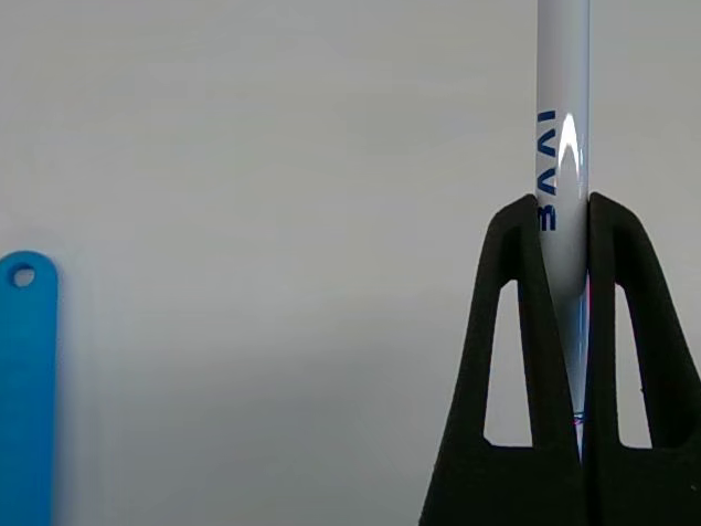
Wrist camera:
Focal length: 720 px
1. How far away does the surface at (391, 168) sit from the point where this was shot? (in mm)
271 millimeters
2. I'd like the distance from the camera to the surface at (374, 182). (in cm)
26.9 centimeters
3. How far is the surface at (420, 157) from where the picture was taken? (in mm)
272 millimeters
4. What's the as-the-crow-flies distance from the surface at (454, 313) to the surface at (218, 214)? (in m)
0.091 meters
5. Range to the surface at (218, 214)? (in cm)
26.3 centimeters
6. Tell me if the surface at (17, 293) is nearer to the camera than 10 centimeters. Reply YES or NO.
NO
